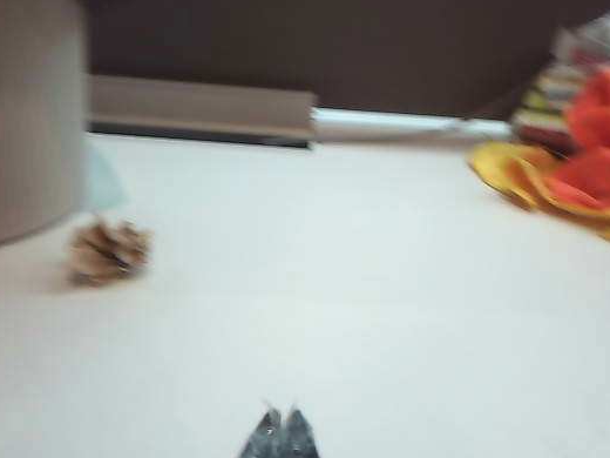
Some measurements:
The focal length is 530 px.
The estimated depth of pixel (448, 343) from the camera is 0.370 m.
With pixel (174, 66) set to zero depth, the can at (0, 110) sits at -0.372 m.
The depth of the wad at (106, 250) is 0.418 m.
